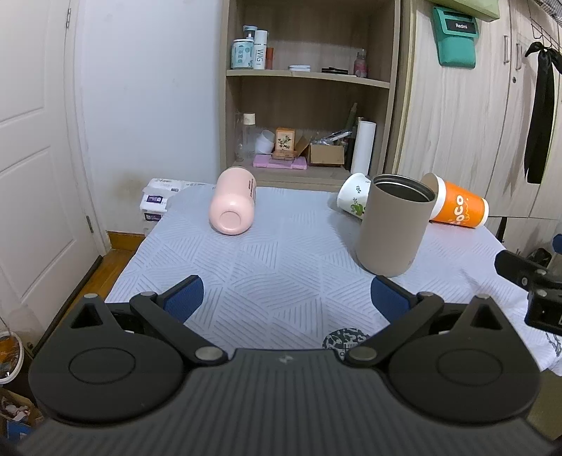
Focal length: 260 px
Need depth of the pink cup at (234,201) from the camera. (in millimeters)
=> 319 millimeters
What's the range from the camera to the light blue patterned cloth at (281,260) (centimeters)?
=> 30.3 centimeters
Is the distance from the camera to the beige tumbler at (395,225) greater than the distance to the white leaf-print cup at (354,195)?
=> no
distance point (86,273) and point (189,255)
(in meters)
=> 1.279 meters
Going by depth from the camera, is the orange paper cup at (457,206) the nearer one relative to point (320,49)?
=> yes
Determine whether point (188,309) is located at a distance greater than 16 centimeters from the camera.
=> no
